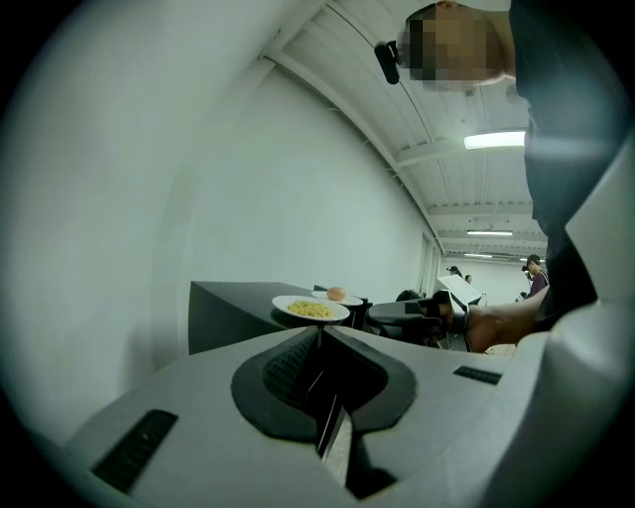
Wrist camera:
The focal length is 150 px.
How far away from the viewer does the pale orange egg-like food at (336, 295) sit?
About 41.6 centimeters.
Estimate depth: the point at (234, 249).
About 72.9 centimeters.
When you look at this photo, can you tell me which of the two, the point at (400, 223) or the point at (399, 318), is positioned farther away from the camera that took it?
The point at (400, 223).
So which is further, the point at (211, 327) or the point at (364, 215)?
The point at (364, 215).
If I'm looking through this camera, how far away is the point at (197, 212)?
About 58.4 centimeters.
Estimate the true distance between the pale orange egg-like food at (336, 295) and the point at (400, 223).
About 207.3 centimeters.
Tell me the distance between the camera and the point at (424, 210).
About 265.9 centimeters.
